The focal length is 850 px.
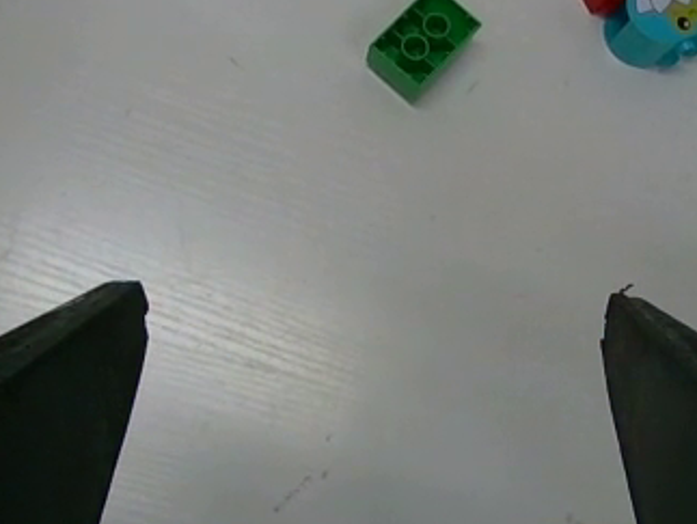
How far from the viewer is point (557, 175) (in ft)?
1.351

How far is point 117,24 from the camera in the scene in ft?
1.330

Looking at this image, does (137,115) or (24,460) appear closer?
(24,460)

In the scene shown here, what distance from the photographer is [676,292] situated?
407 millimetres

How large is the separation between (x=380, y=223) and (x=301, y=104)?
69mm

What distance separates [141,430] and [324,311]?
94 mm

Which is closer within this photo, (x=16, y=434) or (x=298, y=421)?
(x=16, y=434)

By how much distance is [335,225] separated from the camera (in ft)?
1.305

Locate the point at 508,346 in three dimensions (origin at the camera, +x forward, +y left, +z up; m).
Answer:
(0.395, -0.075, -0.039)

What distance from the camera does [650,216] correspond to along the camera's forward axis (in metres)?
0.413

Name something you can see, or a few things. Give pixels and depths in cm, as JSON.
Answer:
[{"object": "small green brick", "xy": [428, 44], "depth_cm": 38.9}]

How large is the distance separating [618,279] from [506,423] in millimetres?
90

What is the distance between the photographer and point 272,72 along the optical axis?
40.8 centimetres

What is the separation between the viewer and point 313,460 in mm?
380

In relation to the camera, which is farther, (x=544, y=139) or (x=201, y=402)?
(x=544, y=139)

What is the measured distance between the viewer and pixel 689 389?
102mm

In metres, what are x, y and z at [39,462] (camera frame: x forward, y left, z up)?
(0.113, 0.040, -0.026)

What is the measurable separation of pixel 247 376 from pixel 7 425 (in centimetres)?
28.2
